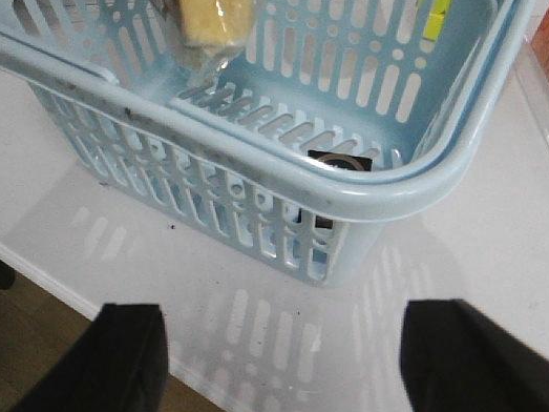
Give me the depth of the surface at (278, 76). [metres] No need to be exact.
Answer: 0.49m.
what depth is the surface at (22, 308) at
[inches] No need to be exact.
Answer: 48in.
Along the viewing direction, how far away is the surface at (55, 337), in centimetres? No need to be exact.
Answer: 118cm.
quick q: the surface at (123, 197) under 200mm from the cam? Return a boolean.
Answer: False
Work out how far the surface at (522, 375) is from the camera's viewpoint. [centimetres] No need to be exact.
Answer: 8cm.
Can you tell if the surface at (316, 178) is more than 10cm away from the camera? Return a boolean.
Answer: True
